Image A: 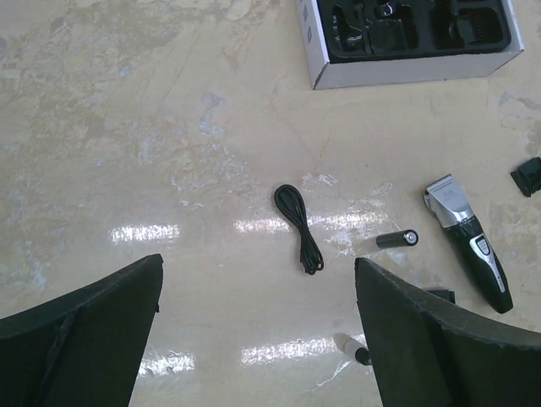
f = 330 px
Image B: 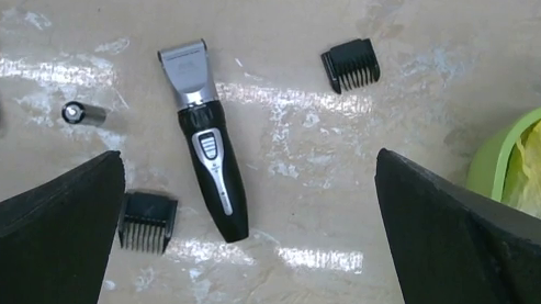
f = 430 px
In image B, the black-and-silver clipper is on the left.
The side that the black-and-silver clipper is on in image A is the right.
